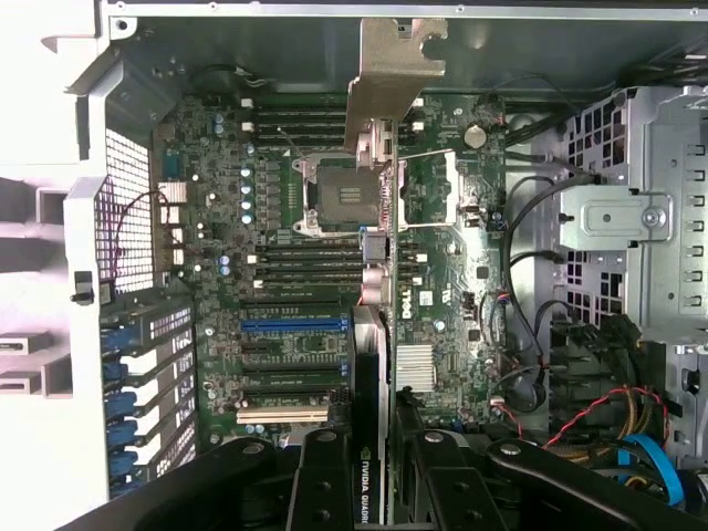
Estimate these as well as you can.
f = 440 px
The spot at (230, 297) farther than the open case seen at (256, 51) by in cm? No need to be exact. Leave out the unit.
10

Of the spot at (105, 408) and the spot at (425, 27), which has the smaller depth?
spot at (425, 27)

